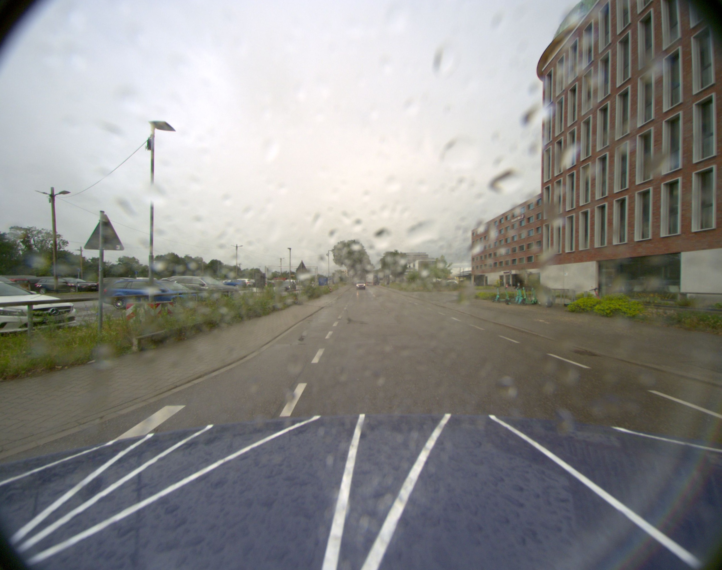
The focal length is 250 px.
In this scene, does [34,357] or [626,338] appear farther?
[626,338]

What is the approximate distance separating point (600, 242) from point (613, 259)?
1.79 meters

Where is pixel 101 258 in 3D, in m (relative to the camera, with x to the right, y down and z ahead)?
(-5.35, -0.60, 5.20)

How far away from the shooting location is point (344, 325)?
963 centimetres

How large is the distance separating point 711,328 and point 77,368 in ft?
54.5

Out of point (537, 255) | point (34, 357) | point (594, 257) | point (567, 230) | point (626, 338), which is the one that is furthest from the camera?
point (537, 255)

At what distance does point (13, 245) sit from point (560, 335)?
425ft

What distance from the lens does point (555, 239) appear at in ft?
72.7

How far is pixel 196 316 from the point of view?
8.81 meters

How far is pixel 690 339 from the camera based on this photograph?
781cm

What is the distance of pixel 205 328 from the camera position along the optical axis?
25.1ft

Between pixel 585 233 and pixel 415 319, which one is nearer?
pixel 415 319

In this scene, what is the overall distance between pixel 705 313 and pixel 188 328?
18580 mm

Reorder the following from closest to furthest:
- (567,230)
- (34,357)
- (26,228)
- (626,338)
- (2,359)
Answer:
1. (34,357)
2. (2,359)
3. (626,338)
4. (567,230)
5. (26,228)

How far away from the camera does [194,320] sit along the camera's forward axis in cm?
764

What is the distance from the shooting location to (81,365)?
479cm

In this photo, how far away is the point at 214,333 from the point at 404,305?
1470cm

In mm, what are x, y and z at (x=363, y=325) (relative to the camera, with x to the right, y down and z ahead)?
(39, 1513, 10219)

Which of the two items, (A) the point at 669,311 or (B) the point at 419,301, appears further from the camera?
(B) the point at 419,301

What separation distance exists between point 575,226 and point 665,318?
518 inches

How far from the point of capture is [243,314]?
9551 mm

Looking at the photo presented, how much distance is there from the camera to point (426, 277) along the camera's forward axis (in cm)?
5989

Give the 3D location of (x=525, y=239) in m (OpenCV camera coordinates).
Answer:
(38.72, -11.51, 60.09)
